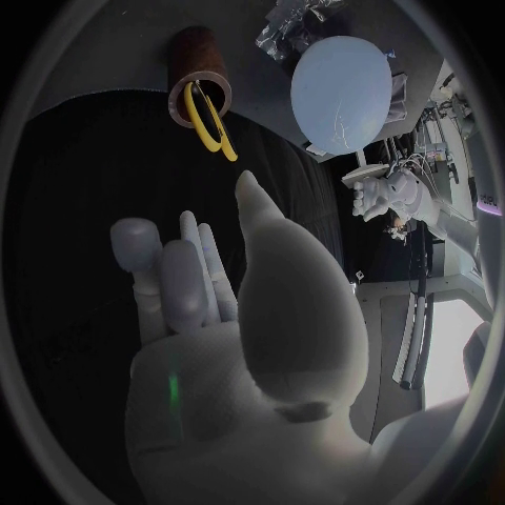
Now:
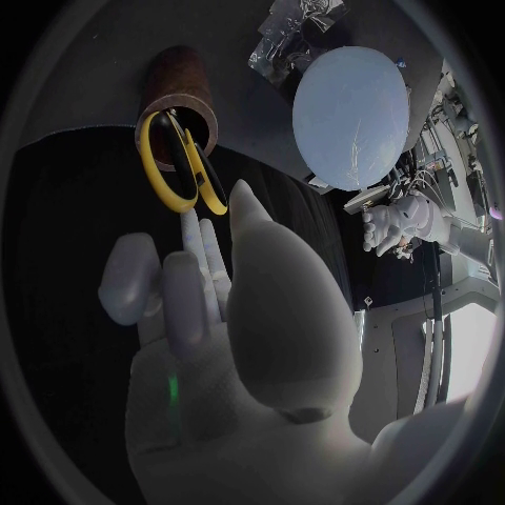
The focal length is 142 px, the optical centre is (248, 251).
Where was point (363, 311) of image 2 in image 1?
[354, 285]
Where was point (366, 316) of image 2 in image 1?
[356, 289]
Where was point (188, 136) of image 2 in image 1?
[210, 103]
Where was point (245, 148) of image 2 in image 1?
[249, 113]
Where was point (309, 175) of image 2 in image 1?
[306, 142]
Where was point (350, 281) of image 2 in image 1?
[344, 253]
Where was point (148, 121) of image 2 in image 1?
[188, 88]
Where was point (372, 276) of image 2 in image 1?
[365, 251]
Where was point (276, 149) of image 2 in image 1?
[276, 115]
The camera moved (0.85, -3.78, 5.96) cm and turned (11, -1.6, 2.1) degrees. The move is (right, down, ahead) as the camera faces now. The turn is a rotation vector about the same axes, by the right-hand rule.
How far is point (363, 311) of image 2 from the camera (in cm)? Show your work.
Same point in image 1: (354, 285)
Lens distortion: too large to triangulate
Depth ~ 213.8 cm
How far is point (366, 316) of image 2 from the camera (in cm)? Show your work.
Same point in image 1: (356, 289)
Lens distortion: too large to triangulate
Depth ~ 198.4 cm
